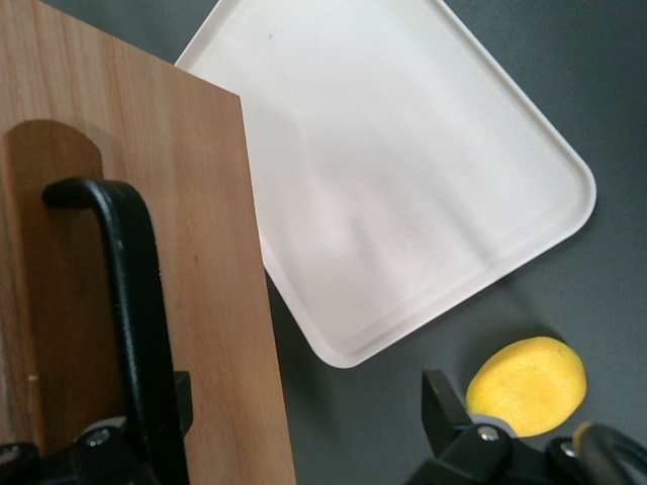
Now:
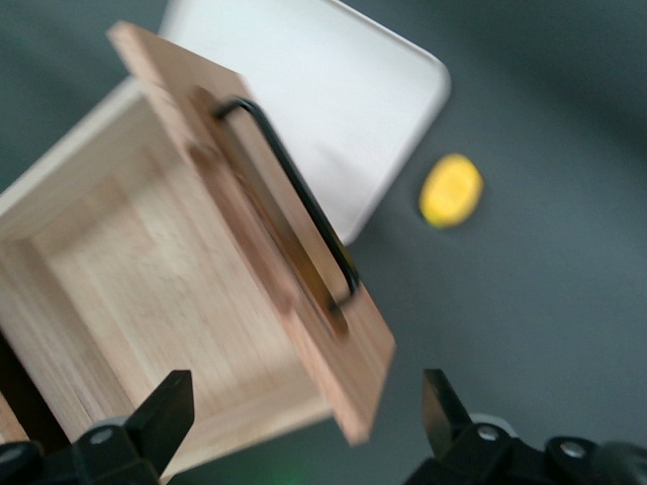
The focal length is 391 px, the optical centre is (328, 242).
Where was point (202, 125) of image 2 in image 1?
out of view
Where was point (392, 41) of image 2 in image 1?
[526, 117]
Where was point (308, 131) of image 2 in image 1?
[351, 195]
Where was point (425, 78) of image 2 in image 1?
[554, 192]
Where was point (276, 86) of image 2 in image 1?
[332, 115]
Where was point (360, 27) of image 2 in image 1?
[483, 77]
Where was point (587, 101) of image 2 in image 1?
out of view
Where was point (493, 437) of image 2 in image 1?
on the gripper
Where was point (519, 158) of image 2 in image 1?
out of view
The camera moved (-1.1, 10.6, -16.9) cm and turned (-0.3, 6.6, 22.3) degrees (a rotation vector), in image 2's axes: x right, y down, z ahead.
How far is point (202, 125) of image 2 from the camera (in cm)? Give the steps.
Same point in image 1: out of view, so can't triangulate
Depth: about 21.1 cm
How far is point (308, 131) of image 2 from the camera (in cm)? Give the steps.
Same point in image 1: (351, 195)
Lens distortion: small
With the camera's turn undone = (351, 195) rotated by (0.3, -6.6, -22.3) degrees = (287, 196)
Disparity in y = 196 - 131 = 65 px
Pixels from centre = 196 - 242 = -46 px
Depth = (focal length * move down - pixels from centre * move ahead) / disparity = (391 * 10.6 - (-46) * (-16.9)) / 65 = (4144.6 - 777.4) / 65 = 3367.2 / 65 = 51.8 cm
